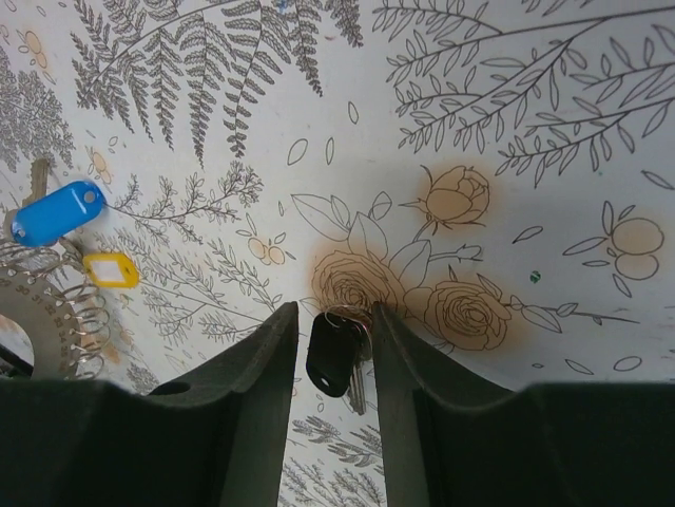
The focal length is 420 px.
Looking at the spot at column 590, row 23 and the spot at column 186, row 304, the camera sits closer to the spot at column 590, row 23.
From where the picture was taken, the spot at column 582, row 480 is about 2.9 cm away.
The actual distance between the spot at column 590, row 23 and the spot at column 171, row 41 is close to 13.3 cm.
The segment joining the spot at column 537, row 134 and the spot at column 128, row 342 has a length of 28.8 cm.
